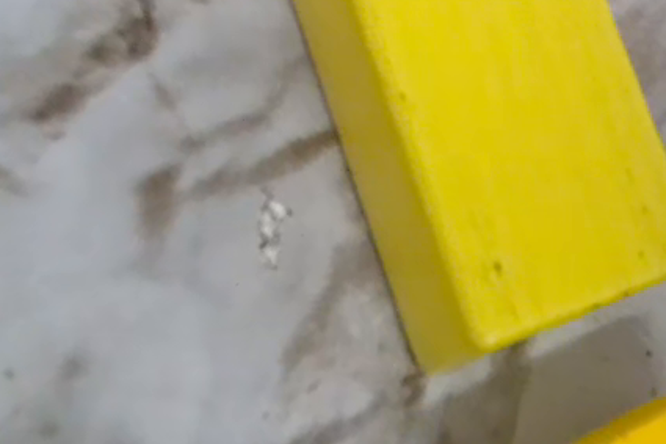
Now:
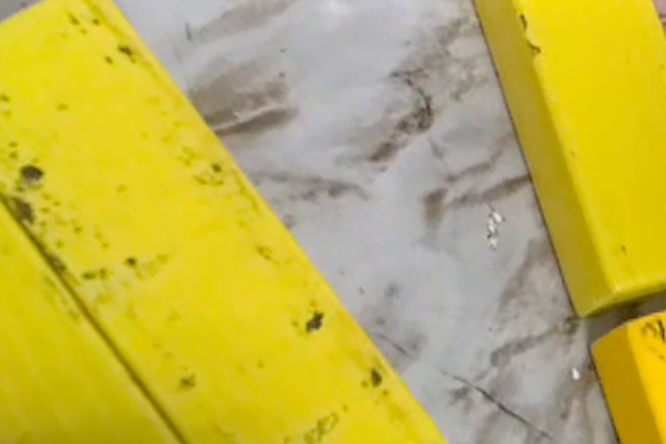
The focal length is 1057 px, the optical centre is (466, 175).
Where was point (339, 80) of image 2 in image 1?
out of view
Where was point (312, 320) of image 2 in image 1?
out of view
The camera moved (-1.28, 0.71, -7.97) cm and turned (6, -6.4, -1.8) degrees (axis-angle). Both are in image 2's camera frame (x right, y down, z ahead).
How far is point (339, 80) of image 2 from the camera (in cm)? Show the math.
Same point in image 1: out of view, so can't triangulate
Depth ≈ 18.5 cm
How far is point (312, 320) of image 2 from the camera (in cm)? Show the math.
Same point in image 1: out of view, so can't triangulate
Depth ≈ 15.6 cm
